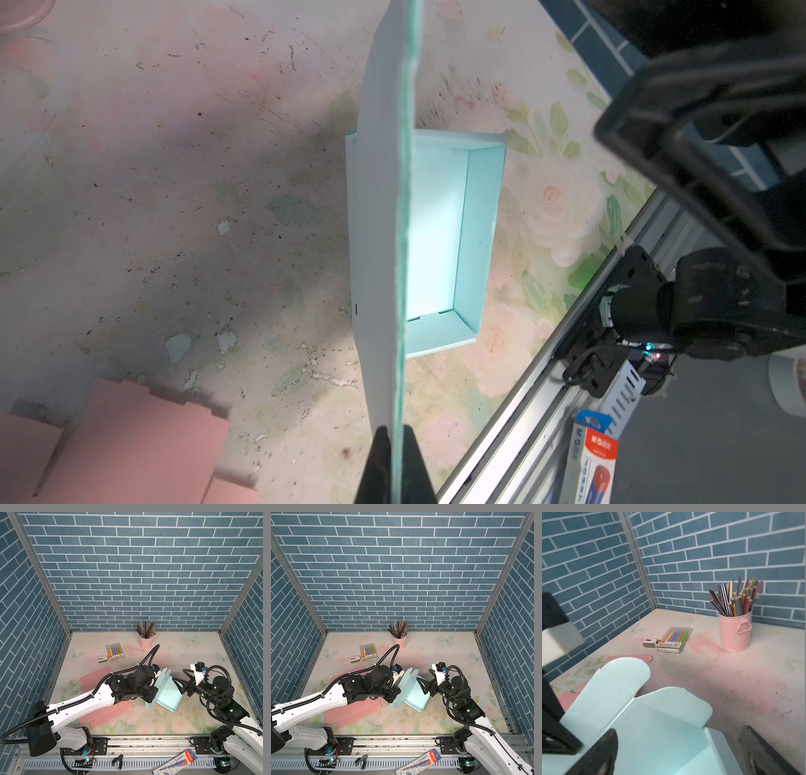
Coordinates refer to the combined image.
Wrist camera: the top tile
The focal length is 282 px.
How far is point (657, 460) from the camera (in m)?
0.34
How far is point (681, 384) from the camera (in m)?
0.37
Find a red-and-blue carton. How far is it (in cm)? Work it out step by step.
Location: (593, 453)
Endpoints: (566, 458), (615, 467)
Apparent size = √((615 − 566)² + (467 − 458)²) = 50 px
Physical size ≈ 5.5 cm
Distance from the camera = focal length × physical size / apparent size = 282 × 5.5 / 50 = 31.0 cm
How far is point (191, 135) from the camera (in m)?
0.26
